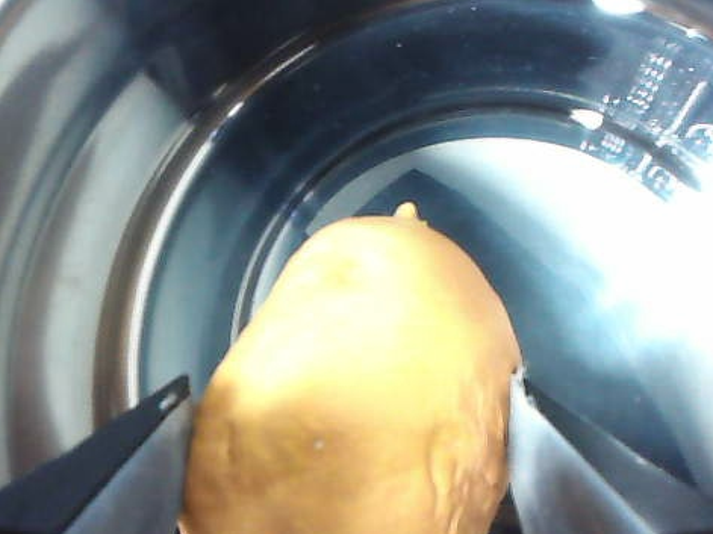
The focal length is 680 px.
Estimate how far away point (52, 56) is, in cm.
12.9
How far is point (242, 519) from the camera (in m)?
0.110
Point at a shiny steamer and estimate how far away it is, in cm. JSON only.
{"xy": [35, 204], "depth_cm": 14.1}
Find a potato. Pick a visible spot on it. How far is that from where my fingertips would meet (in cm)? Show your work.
Where the fingertips would meet: pixel (349, 394), depth ~ 13.4 cm
Potato: pixel (353, 415), depth ~ 11.1 cm
Ahead = object depth - fingertip depth = 11.1 - 13.4 = -2.3 cm
Right of the fingertips ~ 0.1 cm
Down from the fingertips ~ -0.1 cm
Total distance = sqrt(ahead**2 + right**2 + down**2) = sqrt((-2.3)**2 + 0.1**2 + (-0.1)**2) = 2.3 cm
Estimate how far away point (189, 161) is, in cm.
17.3
